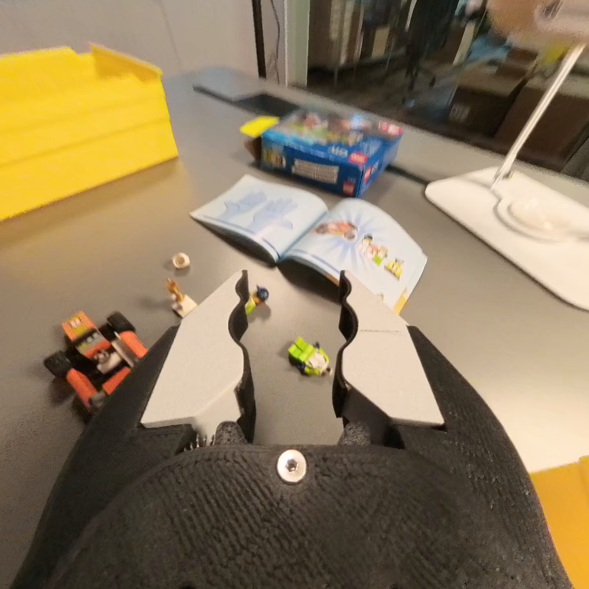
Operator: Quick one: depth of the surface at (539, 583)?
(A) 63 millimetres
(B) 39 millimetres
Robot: B
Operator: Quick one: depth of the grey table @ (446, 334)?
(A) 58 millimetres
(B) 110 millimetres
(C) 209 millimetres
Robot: C
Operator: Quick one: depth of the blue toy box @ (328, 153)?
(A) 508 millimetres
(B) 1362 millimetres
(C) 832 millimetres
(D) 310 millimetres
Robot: D
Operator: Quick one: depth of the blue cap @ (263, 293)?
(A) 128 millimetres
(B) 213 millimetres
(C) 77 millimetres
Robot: B
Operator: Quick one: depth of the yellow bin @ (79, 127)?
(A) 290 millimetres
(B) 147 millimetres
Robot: A
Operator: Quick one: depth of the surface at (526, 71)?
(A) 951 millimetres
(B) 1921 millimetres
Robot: B
